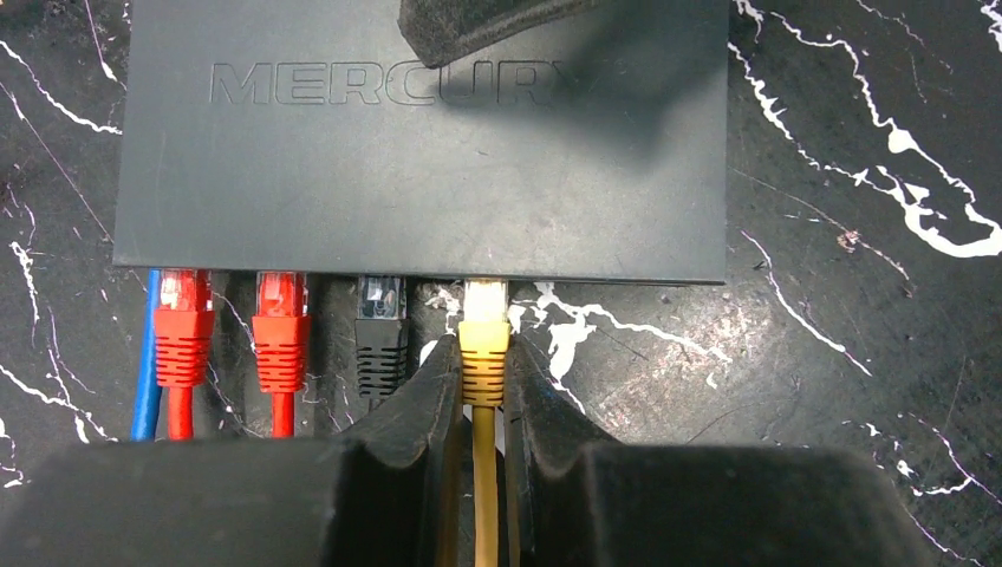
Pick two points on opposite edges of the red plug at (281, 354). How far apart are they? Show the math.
Real span ≈ 1.2 cm
Edge pixels: (258, 354), (305, 354)
Span in the image = 305 - 258 = 47 px
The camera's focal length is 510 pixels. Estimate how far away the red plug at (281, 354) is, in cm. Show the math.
Depth = focal length × real span / span in the image = 510 × 1.2 / 47 = 13.0 cm
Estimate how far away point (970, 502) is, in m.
0.141
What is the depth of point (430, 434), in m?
0.081
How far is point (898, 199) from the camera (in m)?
0.145
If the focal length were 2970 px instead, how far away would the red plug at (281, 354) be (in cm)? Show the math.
Depth = focal length × real span / span in the image = 2970 × 1.2 / 47 = 75.8 cm
